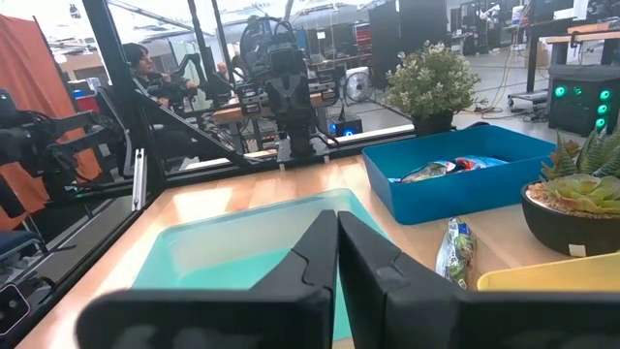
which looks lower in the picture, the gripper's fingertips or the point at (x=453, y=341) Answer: the point at (x=453, y=341)
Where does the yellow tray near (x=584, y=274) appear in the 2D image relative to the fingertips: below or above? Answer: below
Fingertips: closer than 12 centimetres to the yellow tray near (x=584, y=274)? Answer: no
